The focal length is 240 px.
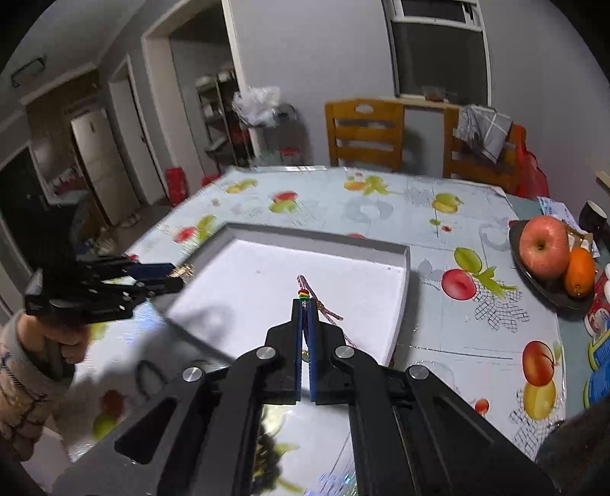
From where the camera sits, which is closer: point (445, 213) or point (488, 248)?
point (488, 248)

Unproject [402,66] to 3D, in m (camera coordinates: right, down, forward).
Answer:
(0.524, -0.969, 0.868)

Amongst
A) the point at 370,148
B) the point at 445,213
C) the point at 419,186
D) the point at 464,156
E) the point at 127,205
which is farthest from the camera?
the point at 127,205

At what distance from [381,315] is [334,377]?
186 mm

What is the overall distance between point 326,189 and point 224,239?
24.8 cm

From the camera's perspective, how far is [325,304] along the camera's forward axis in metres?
0.265

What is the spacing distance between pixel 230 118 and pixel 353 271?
252.7cm

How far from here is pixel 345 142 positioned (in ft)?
3.874

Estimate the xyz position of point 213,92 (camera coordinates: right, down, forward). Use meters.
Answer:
(-0.960, -1.699, 1.988)

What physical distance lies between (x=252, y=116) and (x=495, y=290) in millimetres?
1266

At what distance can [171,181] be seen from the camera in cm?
204.1

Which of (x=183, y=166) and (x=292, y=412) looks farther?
(x=183, y=166)

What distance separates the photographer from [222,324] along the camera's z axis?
264 millimetres

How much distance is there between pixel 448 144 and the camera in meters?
0.840

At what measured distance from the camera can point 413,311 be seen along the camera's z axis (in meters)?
0.238

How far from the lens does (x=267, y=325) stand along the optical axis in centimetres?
25.5

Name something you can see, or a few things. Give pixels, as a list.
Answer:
- apple (543, 248)
- pink cord bracelet (318, 301)

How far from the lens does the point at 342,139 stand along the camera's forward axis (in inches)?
44.09
